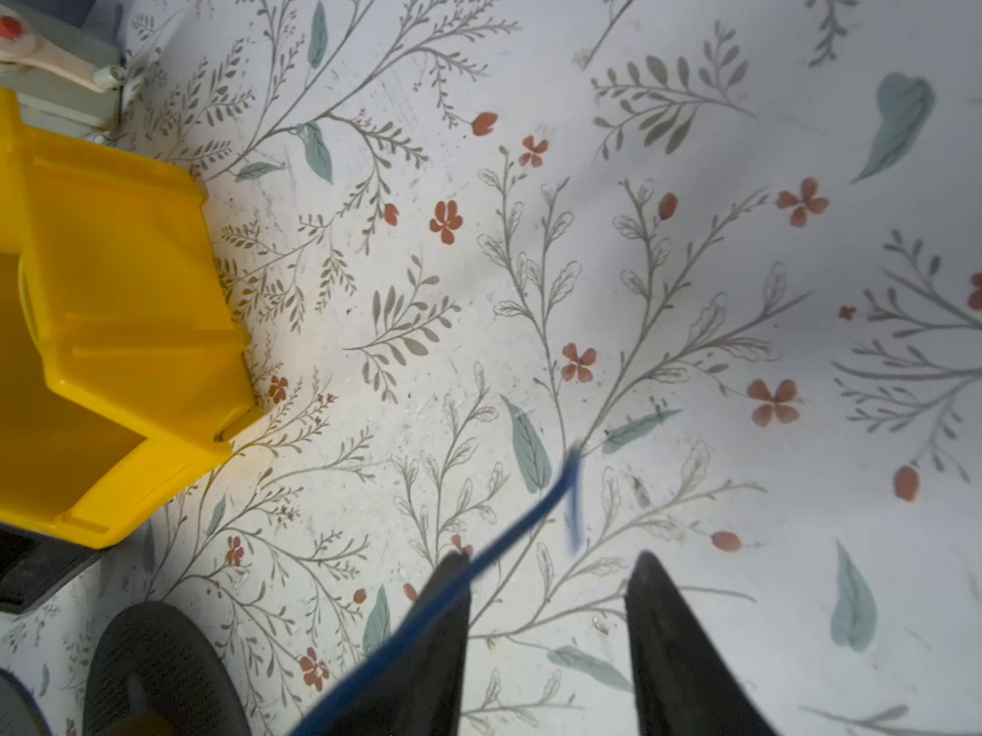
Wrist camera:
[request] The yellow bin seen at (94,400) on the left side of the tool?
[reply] Yes.
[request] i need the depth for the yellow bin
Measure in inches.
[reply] Depth: 7.0 inches.
